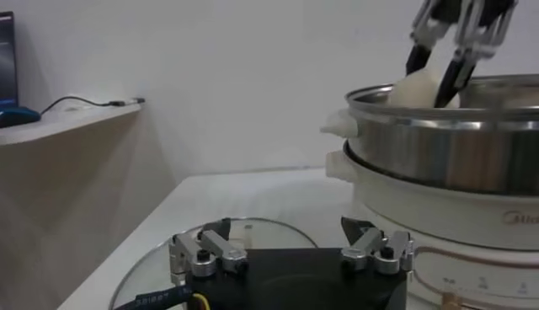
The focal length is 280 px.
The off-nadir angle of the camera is 72°.
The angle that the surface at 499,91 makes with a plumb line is 7°.
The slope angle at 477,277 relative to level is 85°.
